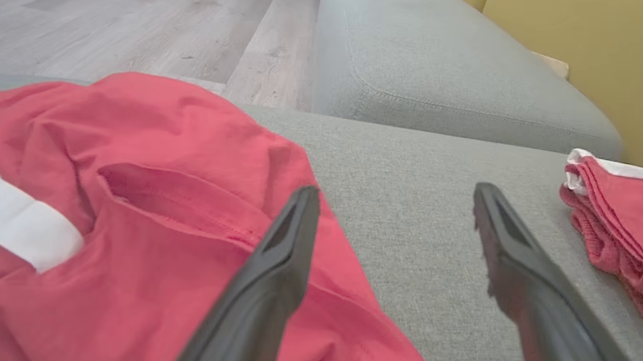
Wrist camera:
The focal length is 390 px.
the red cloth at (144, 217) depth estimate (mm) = 190
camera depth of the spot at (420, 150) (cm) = 37.5
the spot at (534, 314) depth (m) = 0.067
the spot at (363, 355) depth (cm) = 17.9
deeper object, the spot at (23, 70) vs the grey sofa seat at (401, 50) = spot at (23, 70)
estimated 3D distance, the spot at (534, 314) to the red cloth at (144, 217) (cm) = 16.9
